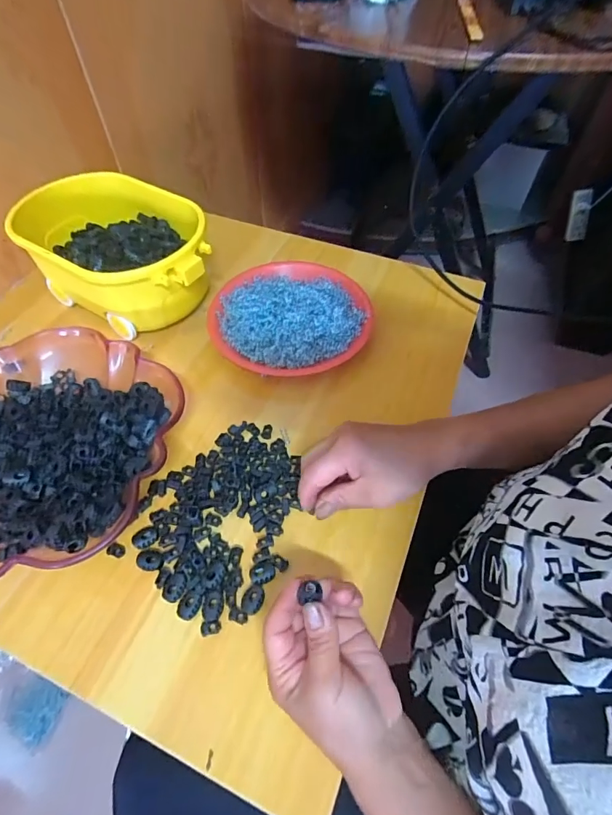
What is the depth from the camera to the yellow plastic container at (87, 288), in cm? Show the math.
Edges: (3, 225), (206, 225)
Actual size across the view ≈ 25.1 cm
Size in the image = 206 − 3 = 203 px
Focal length ≈ 420 px
Depth = focal length × actual size ÷ size in the image = 420 × 25.1 ÷ 203 = 51.9 cm
